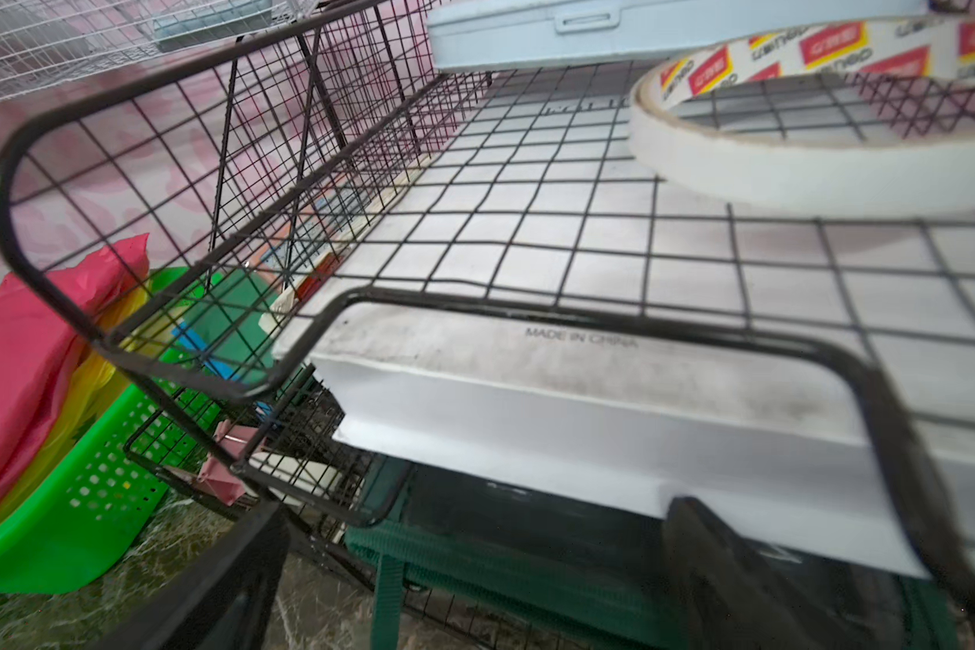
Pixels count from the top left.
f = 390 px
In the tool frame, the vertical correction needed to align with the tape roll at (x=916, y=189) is 7cm up.
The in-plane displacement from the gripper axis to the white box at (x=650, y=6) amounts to 7cm to the right and 12cm up.
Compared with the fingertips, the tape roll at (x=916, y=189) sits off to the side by 9cm to the right.
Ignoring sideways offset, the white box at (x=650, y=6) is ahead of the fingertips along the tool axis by 13cm.
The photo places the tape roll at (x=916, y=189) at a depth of 8cm.
